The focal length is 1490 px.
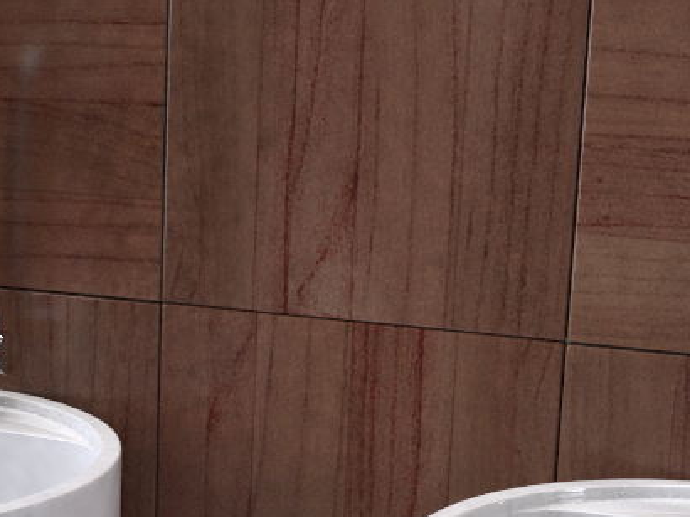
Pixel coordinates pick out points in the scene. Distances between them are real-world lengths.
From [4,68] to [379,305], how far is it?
36 cm

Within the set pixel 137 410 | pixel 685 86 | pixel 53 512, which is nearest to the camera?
pixel 53 512

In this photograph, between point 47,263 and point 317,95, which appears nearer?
point 317,95

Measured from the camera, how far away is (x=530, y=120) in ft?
3.49

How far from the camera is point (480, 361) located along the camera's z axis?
3.59ft

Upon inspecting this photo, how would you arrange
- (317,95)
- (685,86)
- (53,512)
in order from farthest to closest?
1. (317,95)
2. (685,86)
3. (53,512)

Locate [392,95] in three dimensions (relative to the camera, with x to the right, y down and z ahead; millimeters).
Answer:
(34, -118, 1091)

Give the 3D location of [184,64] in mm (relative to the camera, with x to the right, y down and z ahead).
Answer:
(-123, -147, 1137)

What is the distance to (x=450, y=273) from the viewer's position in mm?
1093

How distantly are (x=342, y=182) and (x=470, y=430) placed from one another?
0.20 meters

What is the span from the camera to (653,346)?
1.05 meters

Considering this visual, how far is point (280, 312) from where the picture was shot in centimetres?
114

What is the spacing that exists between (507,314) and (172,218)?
0.88 feet

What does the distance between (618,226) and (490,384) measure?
5.8 inches

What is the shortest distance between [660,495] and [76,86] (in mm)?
536

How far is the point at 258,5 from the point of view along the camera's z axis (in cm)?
111

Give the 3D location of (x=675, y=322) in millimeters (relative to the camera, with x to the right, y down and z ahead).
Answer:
(227, 45, 1049)

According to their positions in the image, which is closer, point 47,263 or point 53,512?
point 53,512

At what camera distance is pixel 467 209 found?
1.08m

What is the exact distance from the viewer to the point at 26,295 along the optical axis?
1201 mm

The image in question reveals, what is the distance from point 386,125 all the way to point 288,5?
0.38ft

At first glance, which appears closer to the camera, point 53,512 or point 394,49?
point 53,512

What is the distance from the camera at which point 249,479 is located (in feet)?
3.81
